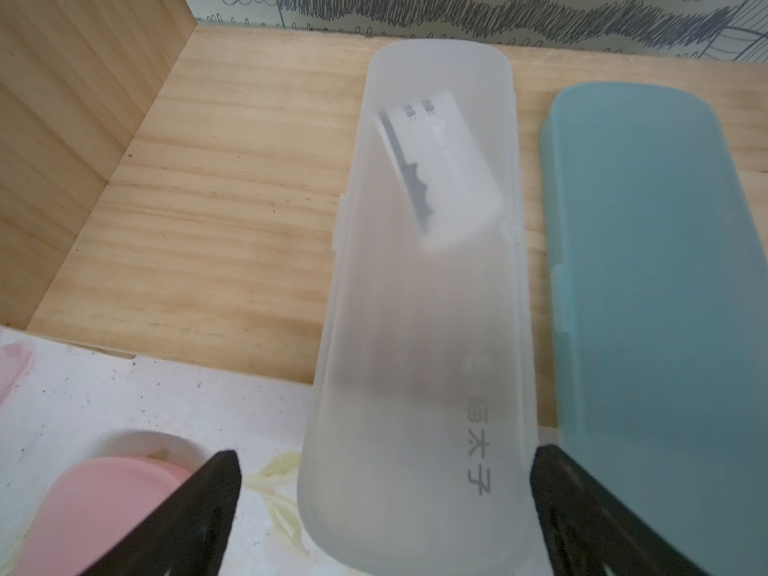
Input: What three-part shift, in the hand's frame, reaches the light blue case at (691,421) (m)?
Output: 0.098 right, 0.005 up, 0.011 forward
